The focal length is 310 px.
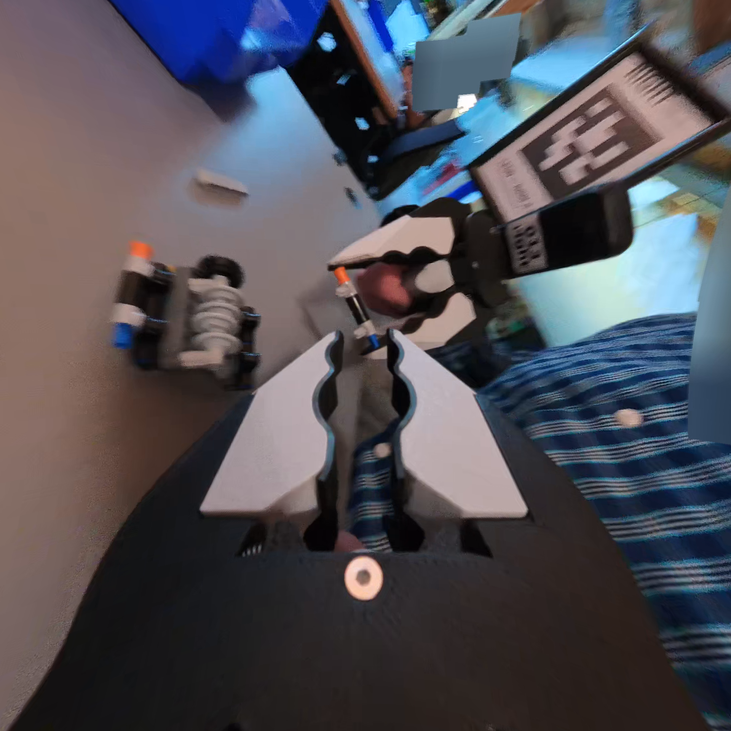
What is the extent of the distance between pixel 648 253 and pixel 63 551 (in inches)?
169.09

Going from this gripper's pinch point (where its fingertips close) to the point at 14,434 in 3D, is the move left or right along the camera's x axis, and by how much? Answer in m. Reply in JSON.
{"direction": "left", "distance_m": 0.107}

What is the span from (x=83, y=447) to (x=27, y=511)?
2.1 cm

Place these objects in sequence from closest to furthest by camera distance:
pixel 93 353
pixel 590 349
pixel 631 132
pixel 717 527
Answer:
pixel 93 353, pixel 717 527, pixel 590 349, pixel 631 132

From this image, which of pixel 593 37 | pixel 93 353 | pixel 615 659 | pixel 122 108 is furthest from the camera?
pixel 593 37

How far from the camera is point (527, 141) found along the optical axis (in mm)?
578

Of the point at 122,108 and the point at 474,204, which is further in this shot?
the point at 474,204

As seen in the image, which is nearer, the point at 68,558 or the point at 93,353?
the point at 68,558

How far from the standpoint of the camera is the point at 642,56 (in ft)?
1.600

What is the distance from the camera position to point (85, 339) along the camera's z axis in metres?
0.116

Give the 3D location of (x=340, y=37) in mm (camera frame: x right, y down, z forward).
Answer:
(-89, -1173, 1097)

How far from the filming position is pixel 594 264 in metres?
3.226

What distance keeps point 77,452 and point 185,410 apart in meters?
0.039

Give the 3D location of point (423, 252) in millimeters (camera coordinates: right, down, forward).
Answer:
(38, -75, 202)

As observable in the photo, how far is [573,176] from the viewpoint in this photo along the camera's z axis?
0.521m

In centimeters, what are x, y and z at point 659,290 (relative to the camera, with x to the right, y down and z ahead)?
(274.2, -70.2, 286.3)

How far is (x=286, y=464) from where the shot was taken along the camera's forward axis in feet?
0.238

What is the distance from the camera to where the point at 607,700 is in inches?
1.50

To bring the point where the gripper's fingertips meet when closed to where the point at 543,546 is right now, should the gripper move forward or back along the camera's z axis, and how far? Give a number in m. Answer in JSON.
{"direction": "back", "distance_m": 0.095}

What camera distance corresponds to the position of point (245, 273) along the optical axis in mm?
201

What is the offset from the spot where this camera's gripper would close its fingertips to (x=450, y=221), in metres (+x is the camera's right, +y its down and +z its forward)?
(0.059, -0.084, 0.061)

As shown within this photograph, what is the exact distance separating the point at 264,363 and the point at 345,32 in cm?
146.6

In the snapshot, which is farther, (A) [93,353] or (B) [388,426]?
(B) [388,426]

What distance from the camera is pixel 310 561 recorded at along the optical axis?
0.168 feet

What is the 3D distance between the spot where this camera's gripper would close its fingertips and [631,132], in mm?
637

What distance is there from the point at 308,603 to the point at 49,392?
0.380 feet

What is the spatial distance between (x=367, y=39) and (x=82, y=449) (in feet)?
5.916
